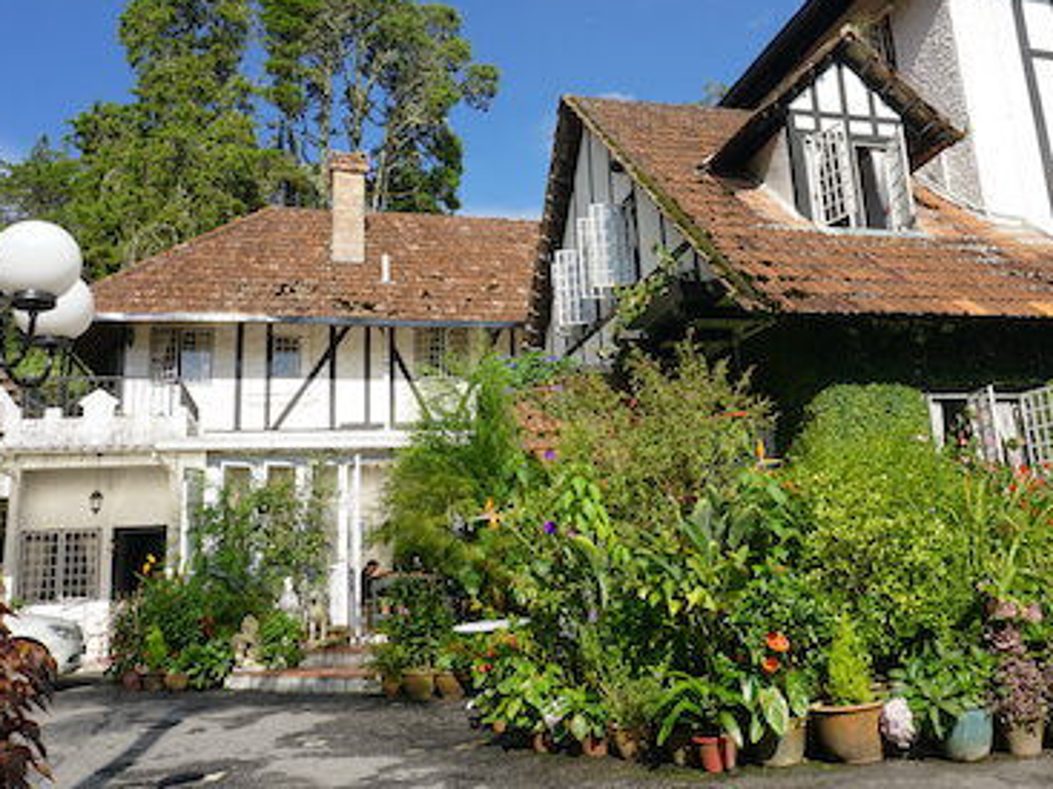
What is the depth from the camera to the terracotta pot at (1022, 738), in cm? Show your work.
Edges: (1003, 733), (1044, 733)
Actual size parallel to the image plane ≈ 26.4 cm
Size in the image = 1044 - 1003 = 41 px
Focal length ≈ 910 px
Distance from the camera = focal length · actual size / size in the image = 910 · 26.4 / 41 = 586.0 cm
